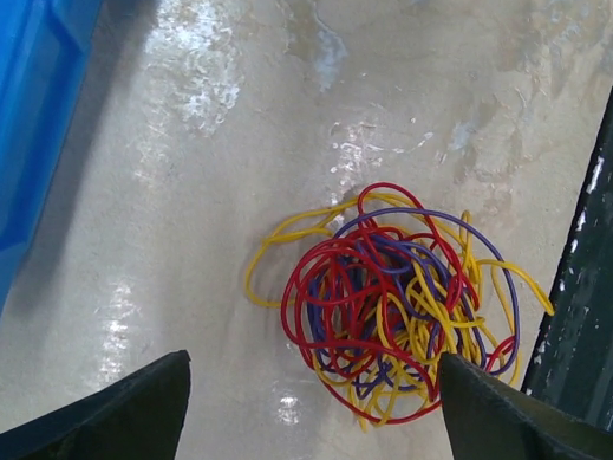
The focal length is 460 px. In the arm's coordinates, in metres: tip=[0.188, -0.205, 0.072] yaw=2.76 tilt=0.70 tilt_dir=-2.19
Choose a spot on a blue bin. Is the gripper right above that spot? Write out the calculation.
Blue bin: at (19, 49)
Where the gripper would land: (296, 326)
Offset right in the image ~ -0.077 m
Offset up in the image ~ 0.090 m
Image right, in the arm's axes = (cos(yaw), sin(yaw)) = (cos(2.76), sin(2.76)) = (-0.928, 0.372)
Image up, in the arm's axes = (-sin(yaw), cos(yaw)) = (-0.372, -0.928)
Move = offset right * image right + offset up * image up = -0.077 * (-0.928, 0.372) + 0.090 * (-0.372, -0.928) = (0.038, -0.112) m
New position = tip + move = (0.188, -0.205) + (0.038, -0.112) = (0.226, -0.317) m
Distance to move = sqrt(0.038**2 + (-0.112)**2) = 0.118 m
Lined up (within 0.02 m)? 0.118 >= 0.02, so no
